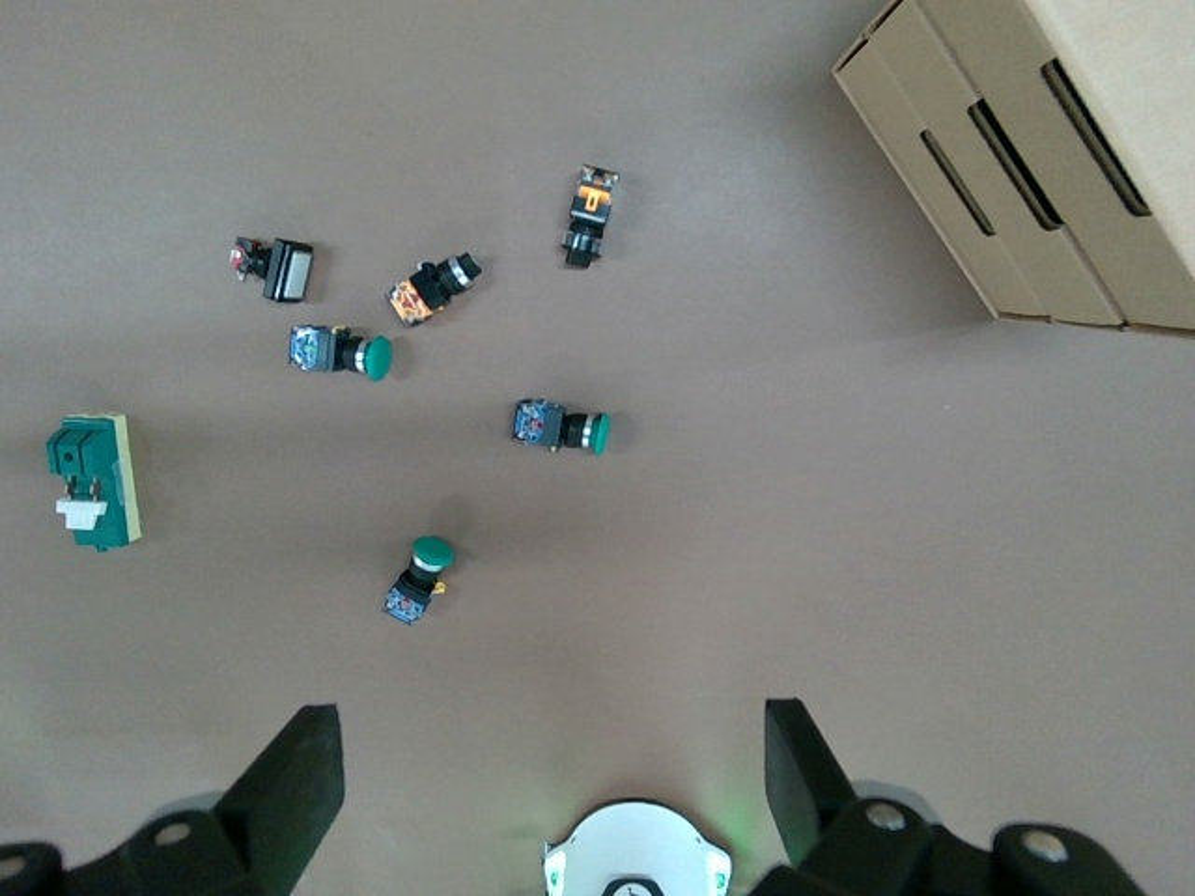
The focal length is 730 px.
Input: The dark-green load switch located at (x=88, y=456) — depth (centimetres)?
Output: 62.3
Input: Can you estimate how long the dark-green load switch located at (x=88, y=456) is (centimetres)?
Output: 12.5
